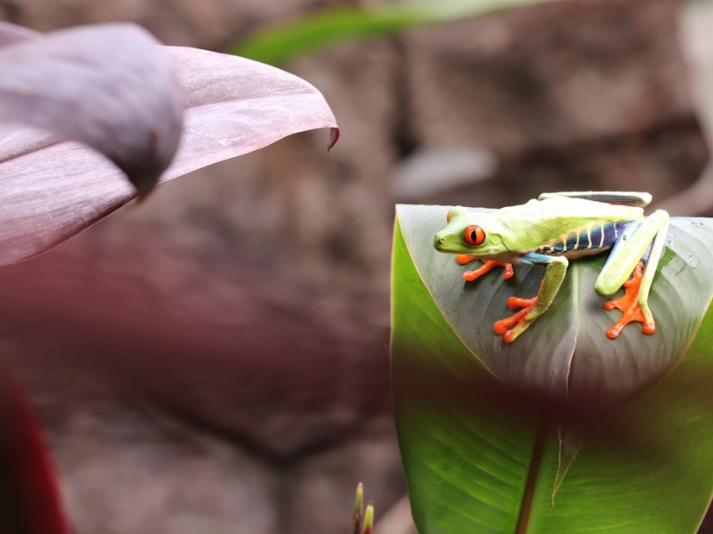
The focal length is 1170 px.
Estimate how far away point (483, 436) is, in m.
0.227
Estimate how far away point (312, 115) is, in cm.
20.5
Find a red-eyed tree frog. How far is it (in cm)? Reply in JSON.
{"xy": [565, 243], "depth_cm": 27.2}
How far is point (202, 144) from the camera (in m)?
0.207
